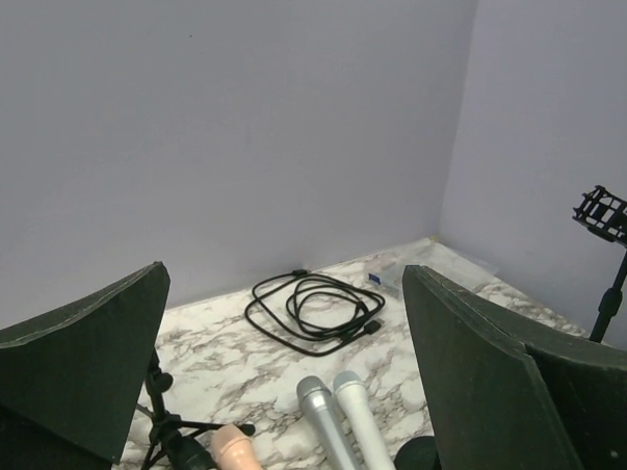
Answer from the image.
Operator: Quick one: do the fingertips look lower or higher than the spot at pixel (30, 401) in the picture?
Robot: The fingertips are higher in the picture.
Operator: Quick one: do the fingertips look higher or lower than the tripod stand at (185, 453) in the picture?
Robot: In the picture, the fingertips appear higher than the tripod stand at (185, 453).
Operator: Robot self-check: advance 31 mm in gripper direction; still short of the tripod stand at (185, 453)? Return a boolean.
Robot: False
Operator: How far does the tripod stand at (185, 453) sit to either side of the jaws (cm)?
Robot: For the tripod stand at (185, 453): 13.8 cm to the left.
